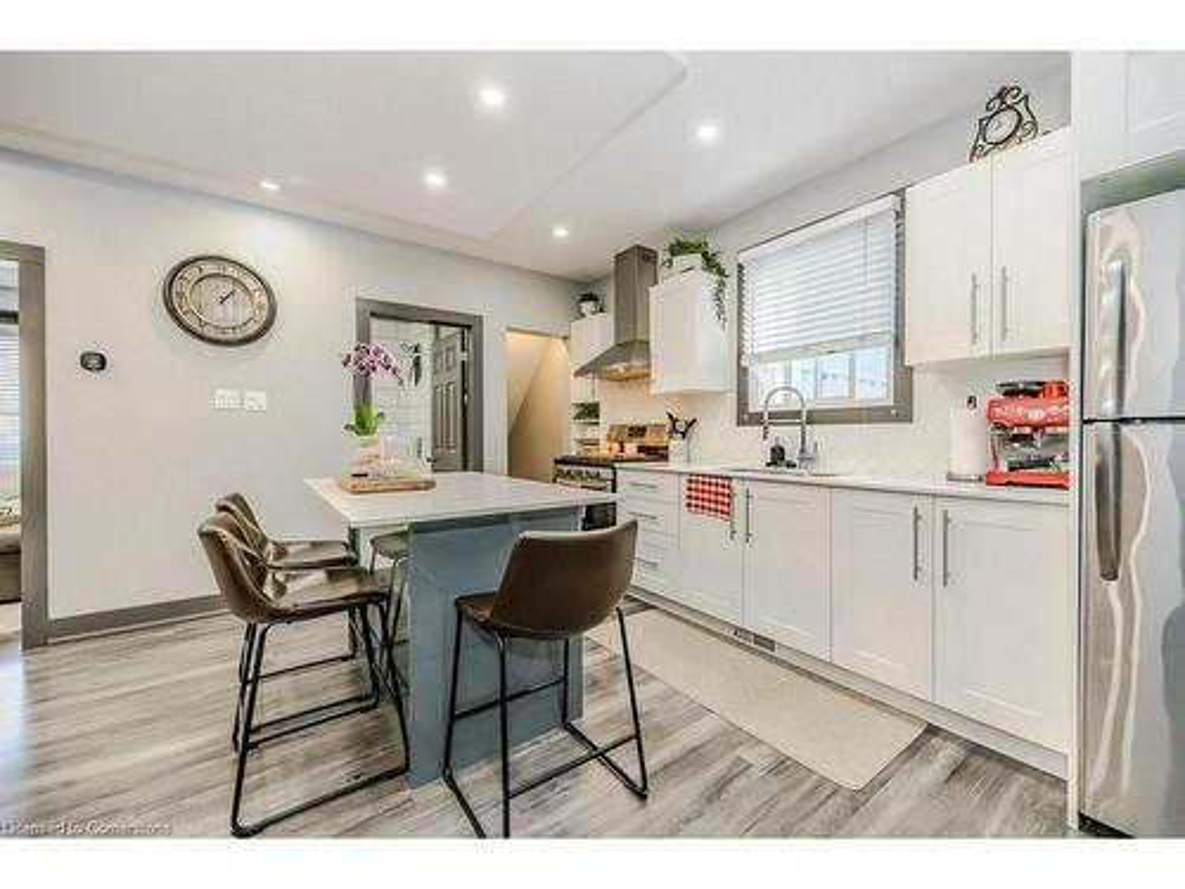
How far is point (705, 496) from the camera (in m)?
2.83
